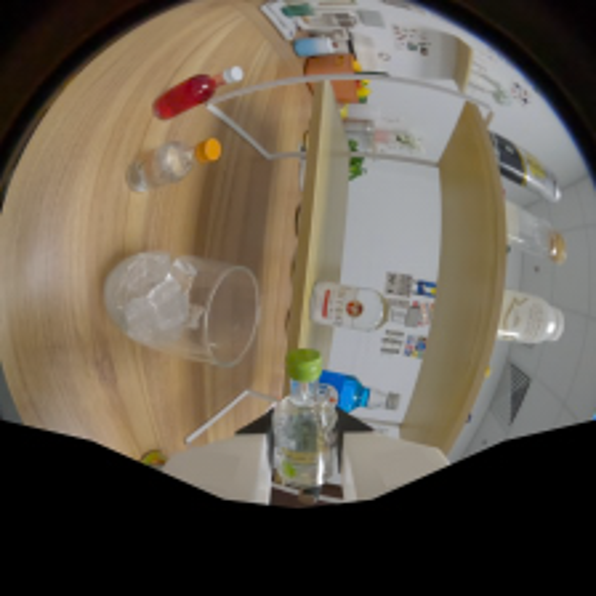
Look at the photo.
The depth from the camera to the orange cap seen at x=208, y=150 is 12.9 centimeters.
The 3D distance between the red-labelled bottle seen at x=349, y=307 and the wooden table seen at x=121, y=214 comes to 22.4 centimeters.
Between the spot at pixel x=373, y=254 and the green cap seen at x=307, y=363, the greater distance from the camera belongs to the spot at pixel x=373, y=254.
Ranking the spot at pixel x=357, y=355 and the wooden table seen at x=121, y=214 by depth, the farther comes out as the spot at pixel x=357, y=355.
